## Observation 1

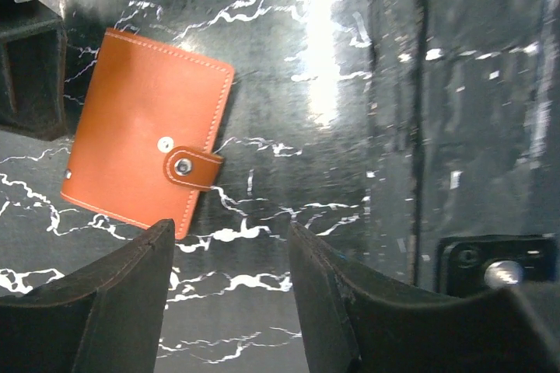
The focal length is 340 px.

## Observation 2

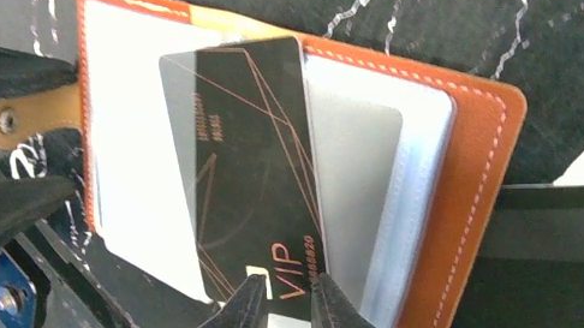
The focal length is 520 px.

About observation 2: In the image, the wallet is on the right.
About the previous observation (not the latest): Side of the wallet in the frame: left.
